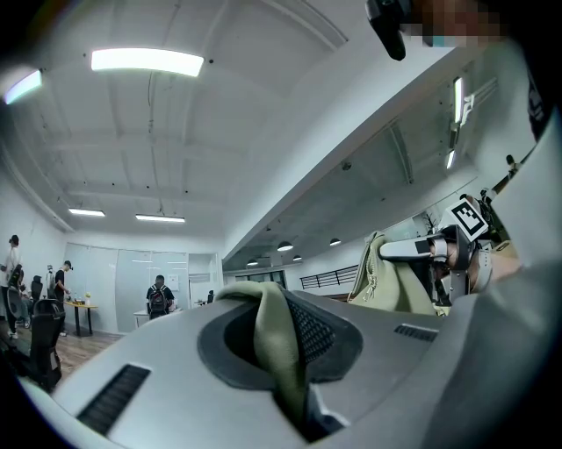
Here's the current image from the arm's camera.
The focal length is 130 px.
**What distance is point (218, 232) from the camera at (m)? Answer in a sentence.**
The distance between the lens and point (218, 232) is 4.4 m.

**Of point (334, 132) and point (339, 285), which has the smaller depth? Answer in a sentence.**
Looking at point (334, 132) and point (339, 285), what sits nearer the lens is point (334, 132).

**Give the depth of point (184, 158) relative to the camera. (Unit: m) Answer in a sentence.**
The photo places point (184, 158) at a depth of 2.3 m.

**How far is point (261, 197) from where the picture was taken (m)? Answer in a sentence.**
In camera coordinates, point (261, 197) has a depth of 2.2 m.

**Which is the more faraway one, point (233, 110) or point (208, 188)? Answer in a sentence.**
From the camera's viewpoint, the farther of point (233, 110) and point (208, 188) is point (208, 188).

